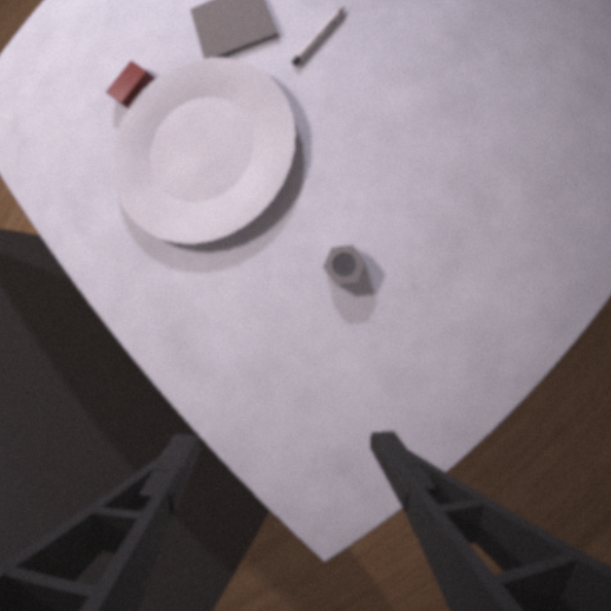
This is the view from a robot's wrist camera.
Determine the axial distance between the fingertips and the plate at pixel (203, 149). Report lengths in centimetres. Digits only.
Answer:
34
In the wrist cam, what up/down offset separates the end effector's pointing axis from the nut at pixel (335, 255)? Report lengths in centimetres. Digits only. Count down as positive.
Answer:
-8
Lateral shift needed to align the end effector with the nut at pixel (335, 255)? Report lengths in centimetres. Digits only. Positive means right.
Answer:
+6
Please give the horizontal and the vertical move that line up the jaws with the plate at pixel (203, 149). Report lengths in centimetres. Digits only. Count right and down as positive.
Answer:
[-9, -21]
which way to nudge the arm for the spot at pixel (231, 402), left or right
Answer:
left
